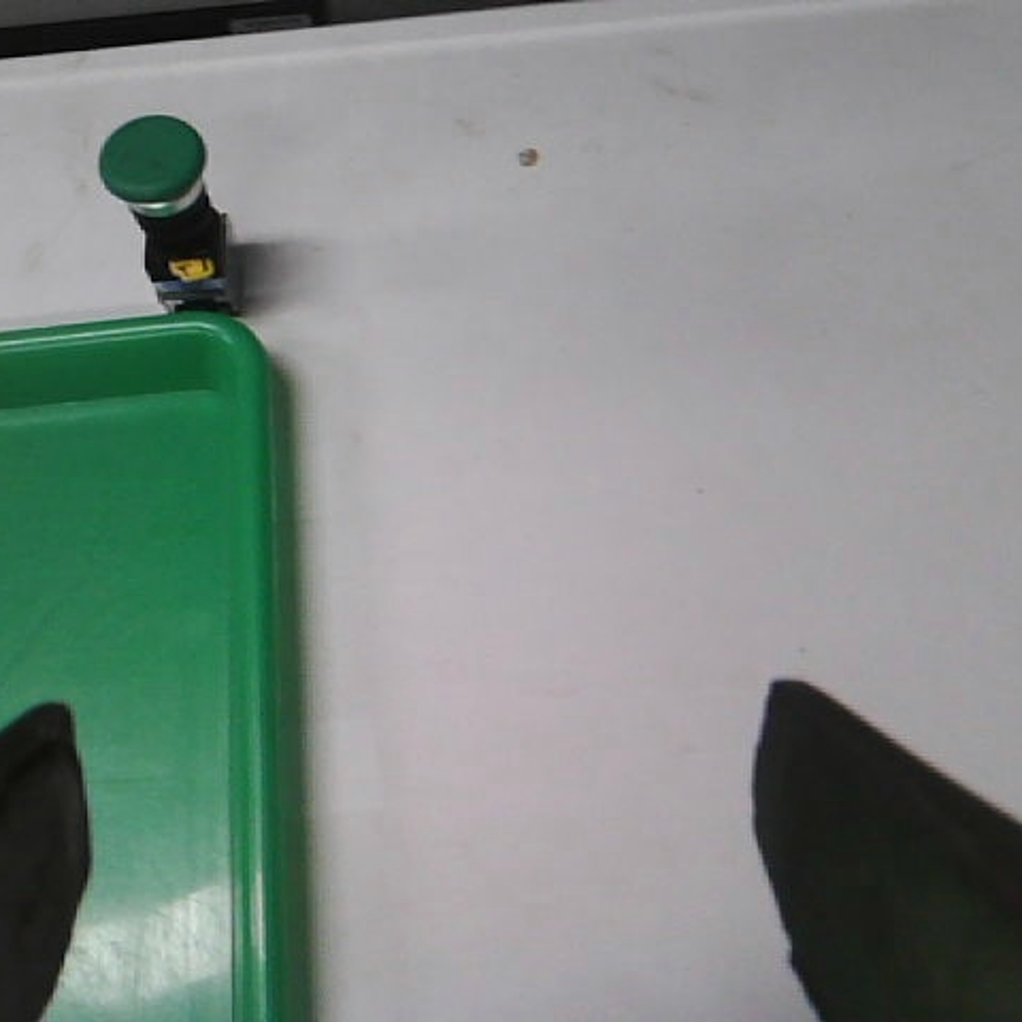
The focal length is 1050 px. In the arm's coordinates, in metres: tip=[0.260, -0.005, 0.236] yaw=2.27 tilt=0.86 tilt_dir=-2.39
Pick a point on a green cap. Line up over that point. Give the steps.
Green cap: at (154, 154)
Spot straight below the gripper: (494, 958)
Error right in the image ≈ -0.101 m
Error up in the image ≈ 0.250 m
Image right, in the arm's axes = (cos(yaw), sin(yaw)) = (cos(2.27), sin(2.27)) = (-0.644, 0.765)
Image up, in the arm's axes = (-sin(yaw), cos(yaw)) = (-0.765, -0.644)
Move = error right * image right + error up * image up = -0.101 * (-0.644, 0.765) + 0.250 * (-0.765, -0.644) = (-0.126, -0.238) m
Goal = tip + move = (0.260, -0.005) + (-0.126, -0.238) = (0.134, -0.243) m
Distance to move = sqrt((-0.126)^2 + (-0.238)^2) = 0.269 m
Lined up before the move (within 0.02 m)? 0.269 >= 0.02, so no
